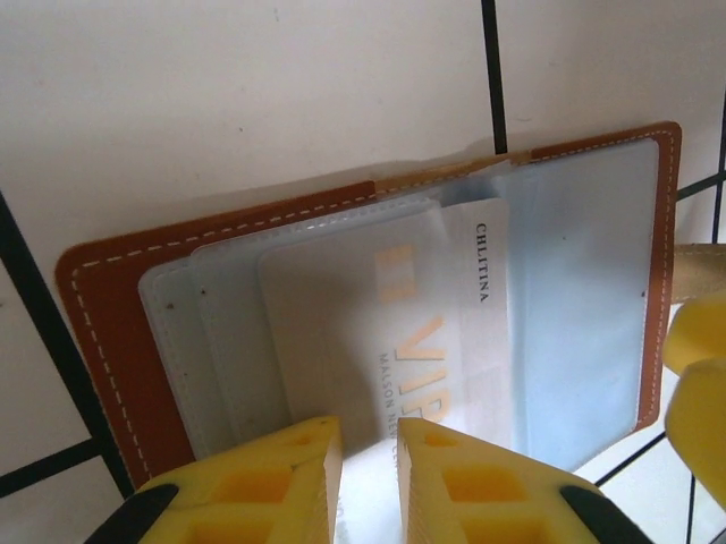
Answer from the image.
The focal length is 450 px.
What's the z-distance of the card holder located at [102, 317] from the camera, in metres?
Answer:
The image puts the card holder located at [102, 317] at a depth of 0.075 m.
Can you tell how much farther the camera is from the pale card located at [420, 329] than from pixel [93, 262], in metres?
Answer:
The distance from the camera to the pale card located at [420, 329] minus the distance to pixel [93, 262] comes out to 0.022 m.
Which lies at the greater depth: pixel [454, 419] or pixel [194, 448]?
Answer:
Looking at pixel [454, 419] and pixel [194, 448], the one further back is pixel [454, 419].
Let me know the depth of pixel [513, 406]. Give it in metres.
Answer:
The depth of pixel [513, 406] is 0.116 m.
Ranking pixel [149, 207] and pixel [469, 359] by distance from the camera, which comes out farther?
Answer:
Of the pair pixel [149, 207] and pixel [469, 359], the one farther out is pixel [469, 359].
